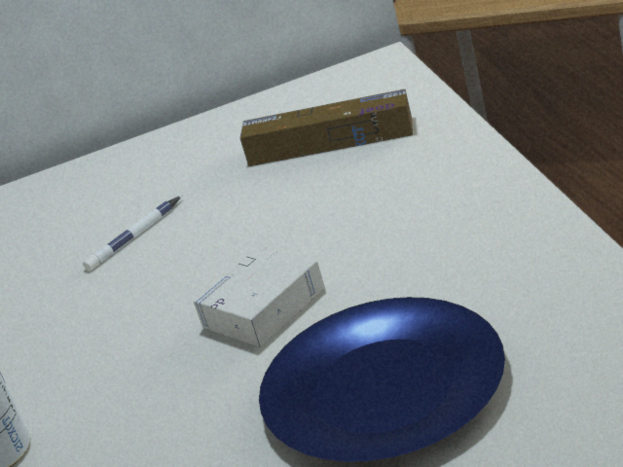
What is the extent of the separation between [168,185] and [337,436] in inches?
20.97

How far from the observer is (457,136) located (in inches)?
55.99

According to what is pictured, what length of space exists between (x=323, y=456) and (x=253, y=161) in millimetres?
535

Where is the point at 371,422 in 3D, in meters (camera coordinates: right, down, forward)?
(0.049, 0.154, 1.053)

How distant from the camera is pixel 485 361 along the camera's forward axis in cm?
106.8

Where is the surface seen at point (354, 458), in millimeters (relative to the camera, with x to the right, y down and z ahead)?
(34, 175, 1003)

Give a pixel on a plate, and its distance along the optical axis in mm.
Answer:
[382, 378], 1096 mm

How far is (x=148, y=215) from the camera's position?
4.646ft

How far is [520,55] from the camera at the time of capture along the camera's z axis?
9.929 ft

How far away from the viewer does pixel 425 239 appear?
4.153ft

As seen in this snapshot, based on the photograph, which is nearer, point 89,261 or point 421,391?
point 421,391

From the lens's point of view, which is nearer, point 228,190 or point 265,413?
point 265,413

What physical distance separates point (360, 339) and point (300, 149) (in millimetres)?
375

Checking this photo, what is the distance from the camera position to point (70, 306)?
1.321 meters

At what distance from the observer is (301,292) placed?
3.975ft

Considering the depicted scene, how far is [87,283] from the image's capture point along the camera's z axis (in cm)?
135.1

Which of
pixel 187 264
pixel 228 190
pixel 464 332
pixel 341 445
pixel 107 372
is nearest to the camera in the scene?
pixel 341 445

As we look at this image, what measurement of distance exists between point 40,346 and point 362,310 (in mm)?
334
